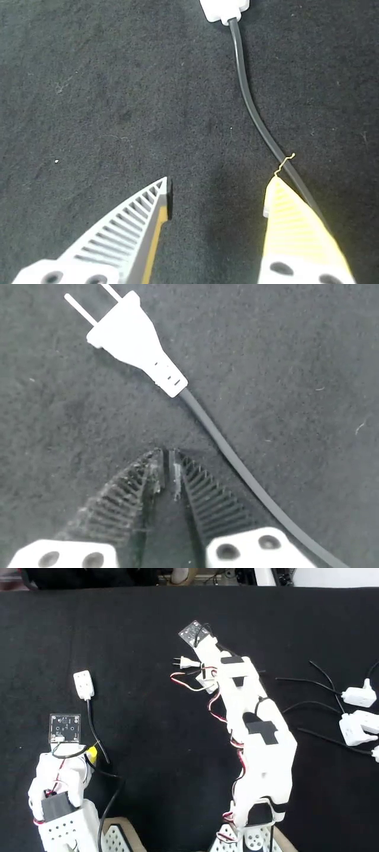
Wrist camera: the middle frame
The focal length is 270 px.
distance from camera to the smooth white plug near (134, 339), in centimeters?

10.1 centimeters, roughly.

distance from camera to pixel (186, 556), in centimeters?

13.1 centimeters, roughly.

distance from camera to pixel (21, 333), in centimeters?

10.4 centimeters, roughly.

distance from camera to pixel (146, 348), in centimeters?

10.3 centimeters, roughly.

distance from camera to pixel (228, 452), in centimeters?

12.6 centimeters, roughly.

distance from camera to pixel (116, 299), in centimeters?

10.9 centimeters, roughly.

